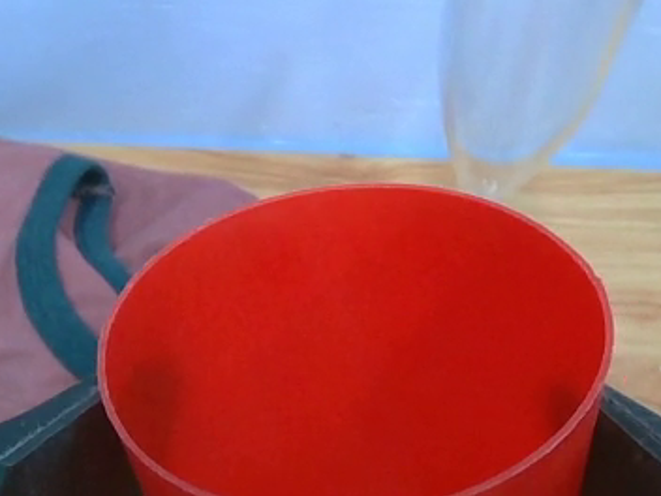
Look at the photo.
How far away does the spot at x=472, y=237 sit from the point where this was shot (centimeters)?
14.3 centimeters or so.

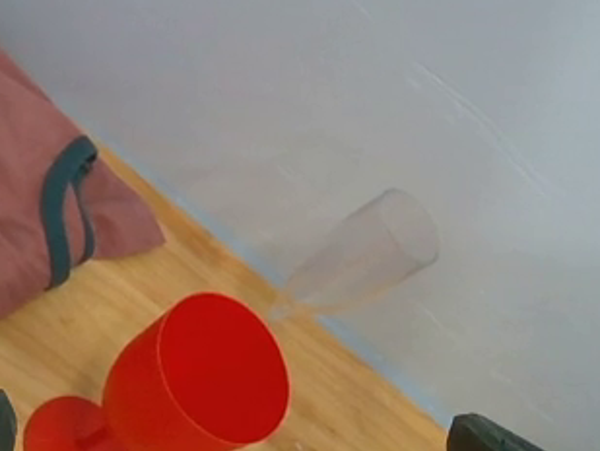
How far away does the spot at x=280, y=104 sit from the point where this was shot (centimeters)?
58.8 centimeters or so.

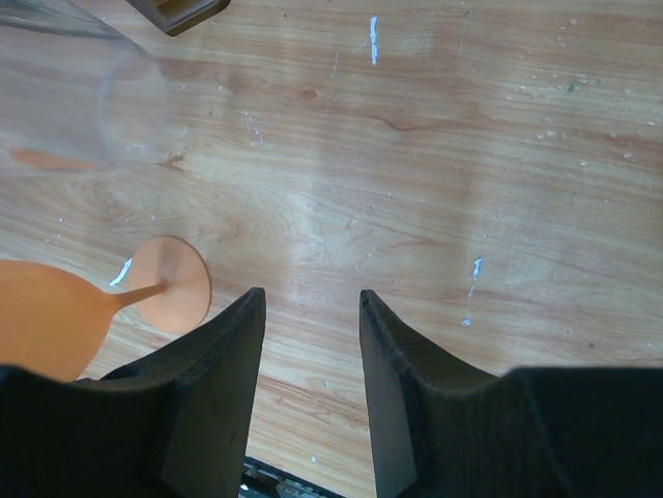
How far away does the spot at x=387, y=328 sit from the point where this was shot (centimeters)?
10.3 centimeters or so.

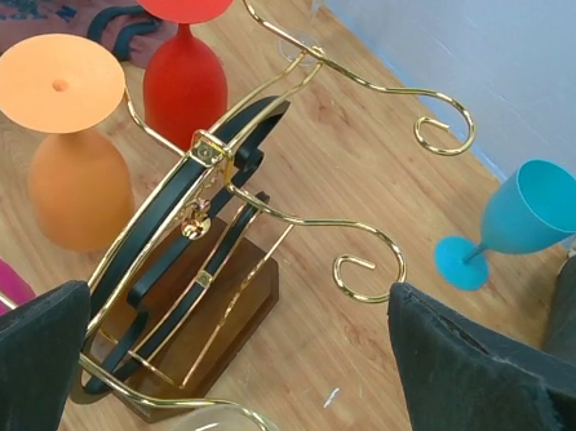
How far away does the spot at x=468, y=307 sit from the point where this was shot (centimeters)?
62.4 centimeters or so.

